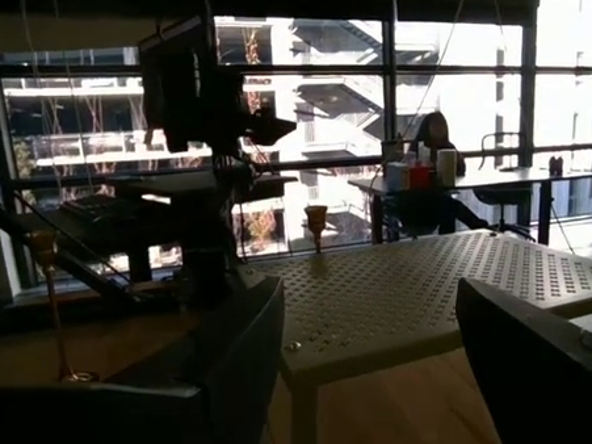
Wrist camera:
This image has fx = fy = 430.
Straight-line distance, the surface at (x=19, y=130) to the surface at (x=269, y=243): 1.84m.
In the real scene, the surface at (x=495, y=103) and the surface at (x=116, y=25) are separated by 3.01m, point to point.
The actual distance between the surface at (x=545, y=183) and the surface at (x=43, y=153) is close to 3.40m.
Subtracting the depth of the surface at (x=372, y=263) from that of the surface at (x=269, y=243) gives 2.92m.
Depth-wise, of the surface at (x=19, y=130) and the surface at (x=495, y=103), the nearer is the surface at (x=19, y=130).
From where the picture was taken, the surface at (x=43, y=153) is about 3.02m away.
The surface at (x=116, y=25) appears at a camera distance of 2.94m.
Relative to the camera, the surface at (x=545, y=183) sits at a depth of 2.71m.
